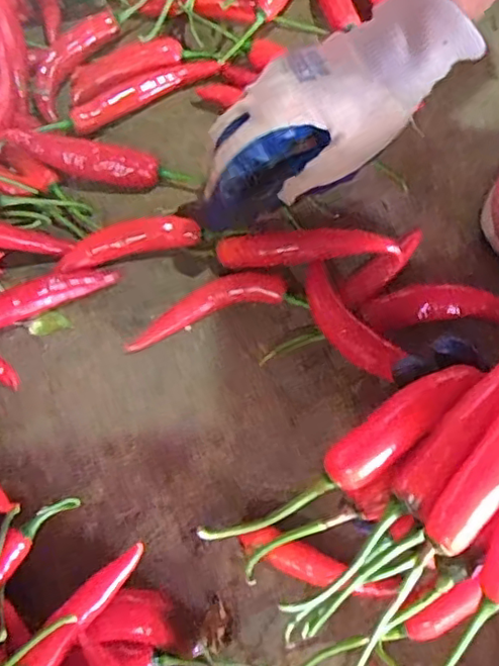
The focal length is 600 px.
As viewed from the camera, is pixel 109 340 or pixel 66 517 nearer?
pixel 66 517

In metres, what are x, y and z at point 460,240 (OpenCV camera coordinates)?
(0.149, -0.065, 0.434)

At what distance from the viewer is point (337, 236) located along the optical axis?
38.6cm

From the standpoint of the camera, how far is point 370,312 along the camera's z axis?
1.263 ft

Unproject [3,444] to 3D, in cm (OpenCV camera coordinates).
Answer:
(-15.9, 7.2, 38.0)

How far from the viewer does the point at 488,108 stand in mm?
457

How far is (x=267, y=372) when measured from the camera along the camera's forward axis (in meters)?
0.39

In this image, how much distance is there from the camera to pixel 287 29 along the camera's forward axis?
0.48 metres

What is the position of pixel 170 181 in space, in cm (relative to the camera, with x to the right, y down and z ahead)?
(-5.7, -10.9, 43.6)

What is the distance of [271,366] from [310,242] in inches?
3.26

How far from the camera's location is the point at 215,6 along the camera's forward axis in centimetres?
47.6

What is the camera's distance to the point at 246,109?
338 mm

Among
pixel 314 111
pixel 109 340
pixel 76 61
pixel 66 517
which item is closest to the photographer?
pixel 314 111

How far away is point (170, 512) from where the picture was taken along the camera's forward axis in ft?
1.18

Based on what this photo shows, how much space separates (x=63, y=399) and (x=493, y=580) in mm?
270

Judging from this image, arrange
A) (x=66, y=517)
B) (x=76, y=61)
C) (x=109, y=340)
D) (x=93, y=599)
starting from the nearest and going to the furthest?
(x=93, y=599)
(x=66, y=517)
(x=109, y=340)
(x=76, y=61)

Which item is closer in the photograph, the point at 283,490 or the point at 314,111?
the point at 314,111

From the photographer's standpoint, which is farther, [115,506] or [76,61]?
[76,61]

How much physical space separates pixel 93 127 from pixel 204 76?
0.303 feet

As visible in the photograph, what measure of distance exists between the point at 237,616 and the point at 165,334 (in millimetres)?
178

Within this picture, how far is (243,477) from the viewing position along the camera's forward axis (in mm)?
369

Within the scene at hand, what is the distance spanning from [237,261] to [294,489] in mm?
151

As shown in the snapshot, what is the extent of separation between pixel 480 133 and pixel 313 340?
0.21 metres
